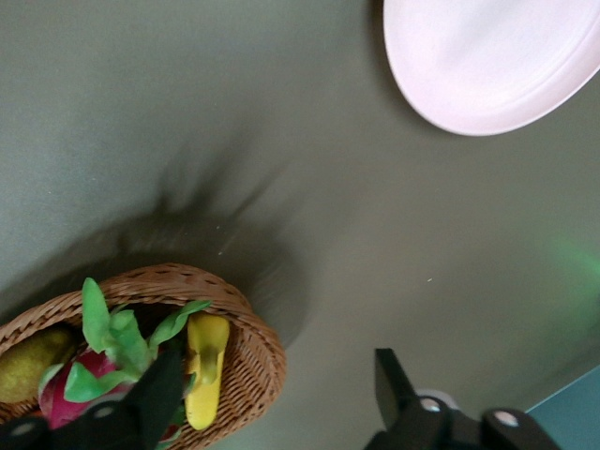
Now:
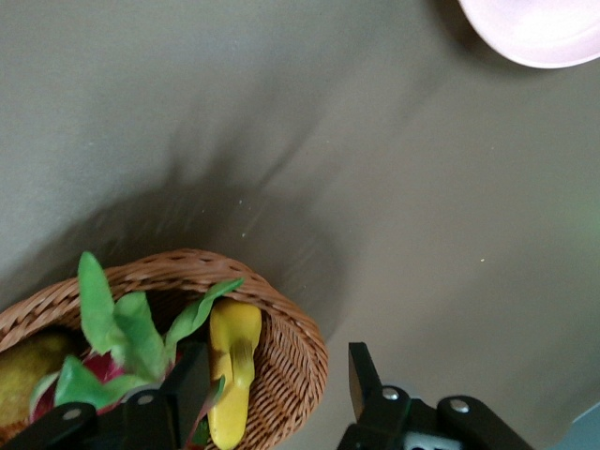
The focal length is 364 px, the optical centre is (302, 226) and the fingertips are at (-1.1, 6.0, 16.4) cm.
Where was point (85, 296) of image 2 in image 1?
[86, 310]
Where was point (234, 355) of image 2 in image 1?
[202, 358]
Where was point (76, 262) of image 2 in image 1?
[78, 275]
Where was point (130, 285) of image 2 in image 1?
[123, 299]
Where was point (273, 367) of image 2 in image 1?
[243, 363]
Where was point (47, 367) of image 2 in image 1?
[52, 357]
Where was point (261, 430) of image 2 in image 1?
[230, 415]
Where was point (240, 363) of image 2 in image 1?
[206, 365]
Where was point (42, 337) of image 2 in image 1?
[48, 332]
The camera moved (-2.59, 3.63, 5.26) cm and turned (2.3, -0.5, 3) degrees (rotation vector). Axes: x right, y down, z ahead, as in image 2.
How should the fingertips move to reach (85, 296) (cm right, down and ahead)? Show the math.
Same point in image 1: (86, 310)
Lens distortion: small
With the camera's turn undone = (86, 310) rotated by (-2.3, 0.5, -3) degrees = (93, 336)
Parallax in y = 336 - 296 = 40 px
Pixels from centre = 336 - 226 = 110 px
Depth = (focal length * move down - pixels from centre * move ahead) / parallax = (364 * 3.63 - 110 * 5.26) / 40 = (1321.32 - 578.6) / 40 = 742.72 / 40 = 18.6 cm
Right of the camera = (x - centre x) * depth / focal length = (85 - 302) * 18.6 / 364 = -11.1 cm
Down from the camera = (y - centre y) * depth / focal length = (296 - 226) * 18.6 / 364 = 3.6 cm
From the fingertips = (right, down, depth) - fingertips = (-11.1, 3.6, 18.6) - (-1.1, 6.0, 16.4) = (-10.0, -2.4, 2.2) cm
Between the fingers? no
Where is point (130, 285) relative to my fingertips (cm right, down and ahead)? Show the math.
Same point in image 1: (123, 299)
Lens distortion: small
With the camera's turn undone = (123, 299) rotated by (-2.3, 0.5, -3) degrees = (130, 323)
Parallax in y = 323 - 285 = 38 px
Pixels from centre = 323 - 226 = 97 px
Depth = (focal length * move down - pixels from centre * move ahead) / parallax = (364 * 3.63 - 97 * 5.26) / 38 = (1321.32 - 510.22) / 38 = 811.1 / 38 = 21.3 cm
Right of the camera = (x - centre x) * depth / focal length = (130 - 302) * 21.3 / 364 = -10.1 cm
Down from the camera = (y - centre y) * depth / focal length = (285 - 226) * 21.3 / 364 = 3.5 cm
From the fingertips = (right, down, depth) - fingertips = (-10.1, 3.5, 21.3) - (-1.1, 6.0, 16.4) = (-9.0, -2.5, 4.9) cm
Between the fingers? no
